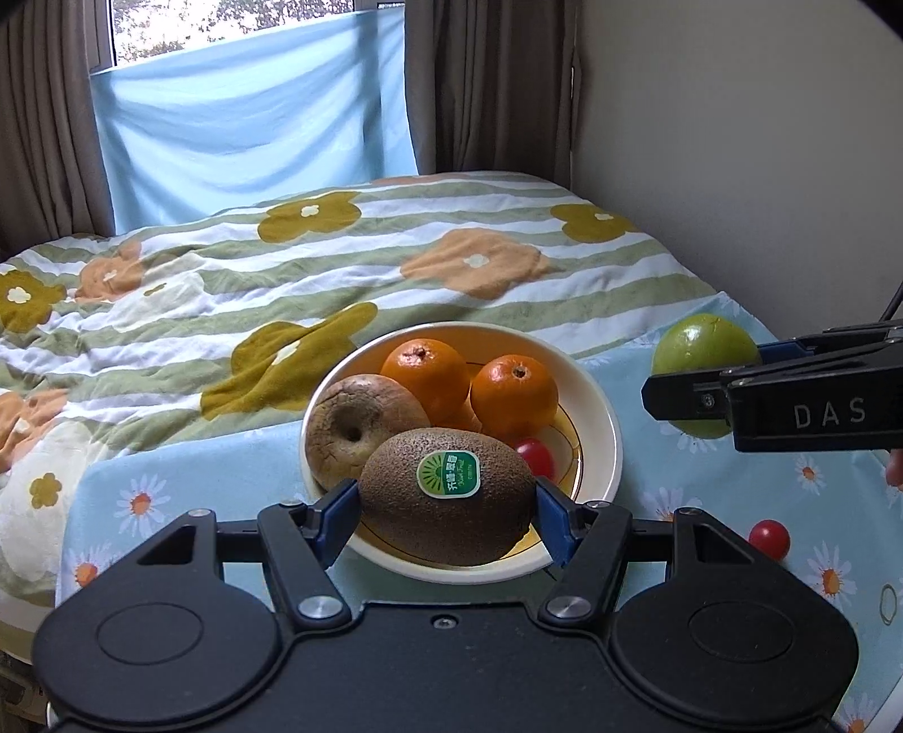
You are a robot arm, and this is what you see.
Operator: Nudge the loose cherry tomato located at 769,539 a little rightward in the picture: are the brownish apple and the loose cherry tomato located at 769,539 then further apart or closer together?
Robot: further apart
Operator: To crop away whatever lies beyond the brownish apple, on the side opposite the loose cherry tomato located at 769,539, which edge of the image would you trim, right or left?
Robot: left
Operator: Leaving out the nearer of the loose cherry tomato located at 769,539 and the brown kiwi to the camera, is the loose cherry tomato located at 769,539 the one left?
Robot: yes
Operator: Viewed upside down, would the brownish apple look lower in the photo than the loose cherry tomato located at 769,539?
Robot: yes
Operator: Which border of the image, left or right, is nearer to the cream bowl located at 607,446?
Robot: right
